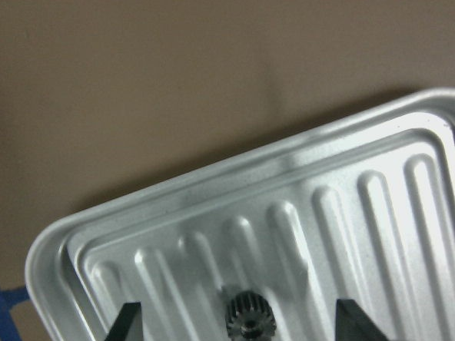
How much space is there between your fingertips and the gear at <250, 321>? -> 0.009 meters.
